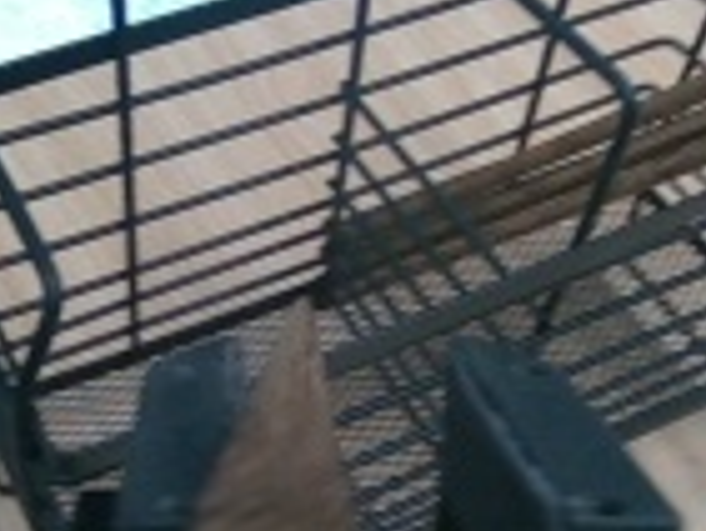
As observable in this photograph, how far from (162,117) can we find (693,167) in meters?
0.199

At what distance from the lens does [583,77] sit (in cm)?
42.1

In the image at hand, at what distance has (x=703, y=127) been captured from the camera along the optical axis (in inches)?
9.39

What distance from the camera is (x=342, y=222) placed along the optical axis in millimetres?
283

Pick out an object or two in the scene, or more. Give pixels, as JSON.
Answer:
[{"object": "black wire basket", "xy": [393, 197]}]

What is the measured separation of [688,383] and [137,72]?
8.64 inches

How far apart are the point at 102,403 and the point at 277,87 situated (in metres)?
0.149

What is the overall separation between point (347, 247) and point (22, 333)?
100mm

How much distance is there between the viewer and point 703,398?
0.286 meters

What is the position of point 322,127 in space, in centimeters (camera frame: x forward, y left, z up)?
(38.9, 1.2, 4.8)

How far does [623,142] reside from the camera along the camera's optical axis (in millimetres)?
178

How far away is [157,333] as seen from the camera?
0.318m

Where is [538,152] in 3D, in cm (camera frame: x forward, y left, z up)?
(26.0, -4.2, 2.5)

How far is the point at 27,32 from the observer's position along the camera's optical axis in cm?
130.9

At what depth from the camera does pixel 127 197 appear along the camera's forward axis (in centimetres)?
23.5
